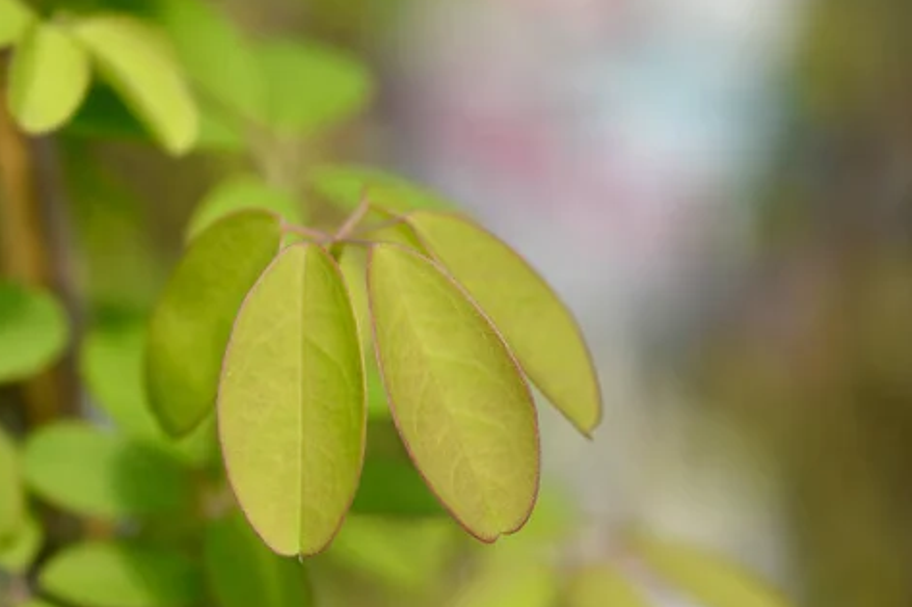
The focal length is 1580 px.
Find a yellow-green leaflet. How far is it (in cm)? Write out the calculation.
Location: (295, 401)
Opposite edges: (292, 552), (303, 243)
Apparent size = √((303 - 292)² + (552 - 243)²) = 309 px
Physical size ≈ 3.8 cm
Distance from the camera = focal length · physical size / apparent size = 1580 · 3.8 / 309 = 19.4 cm
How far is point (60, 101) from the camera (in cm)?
22.2
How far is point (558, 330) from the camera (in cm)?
21.6
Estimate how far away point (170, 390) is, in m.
0.22
